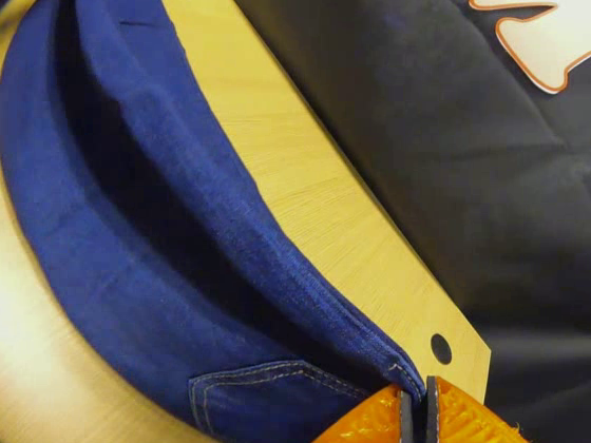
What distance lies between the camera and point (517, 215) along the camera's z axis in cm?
43.1

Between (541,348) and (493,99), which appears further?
(541,348)

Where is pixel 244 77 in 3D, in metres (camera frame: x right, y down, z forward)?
(-0.099, -0.249, 0.487)

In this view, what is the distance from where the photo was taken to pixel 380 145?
51.2 centimetres

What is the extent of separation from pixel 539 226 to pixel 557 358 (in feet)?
1.18

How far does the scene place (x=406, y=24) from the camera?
405 millimetres

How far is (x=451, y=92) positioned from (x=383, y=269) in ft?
1.02

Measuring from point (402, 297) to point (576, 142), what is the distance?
37.1 centimetres

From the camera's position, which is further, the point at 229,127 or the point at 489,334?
the point at 489,334

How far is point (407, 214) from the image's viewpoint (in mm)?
539

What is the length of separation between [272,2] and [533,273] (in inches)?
29.17

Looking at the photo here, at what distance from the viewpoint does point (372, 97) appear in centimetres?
48.6

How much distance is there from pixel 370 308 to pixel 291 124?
0.33 meters

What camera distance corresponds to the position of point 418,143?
475 millimetres

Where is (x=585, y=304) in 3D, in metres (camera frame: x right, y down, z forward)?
(0.506, 0.174, 0.422)

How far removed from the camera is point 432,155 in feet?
1.54

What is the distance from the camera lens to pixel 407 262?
0.53m

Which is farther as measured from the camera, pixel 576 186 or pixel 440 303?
pixel 440 303

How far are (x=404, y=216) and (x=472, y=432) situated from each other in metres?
0.50

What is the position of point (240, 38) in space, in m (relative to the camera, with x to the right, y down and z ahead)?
(-0.137, -0.370, 0.537)

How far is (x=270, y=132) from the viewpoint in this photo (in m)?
0.47
